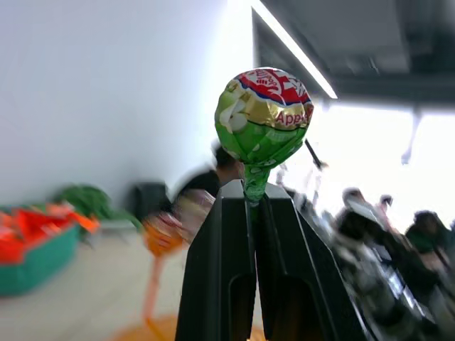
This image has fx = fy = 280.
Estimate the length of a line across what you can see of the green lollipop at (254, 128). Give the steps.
True span ≈ 2.6 cm
Edges: (218, 102), (291, 155)
Span in the image = √((291 − 218)² + (155 − 102)²) = 90 px
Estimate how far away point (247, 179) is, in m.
0.079
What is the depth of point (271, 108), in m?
0.070
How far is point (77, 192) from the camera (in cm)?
89.1
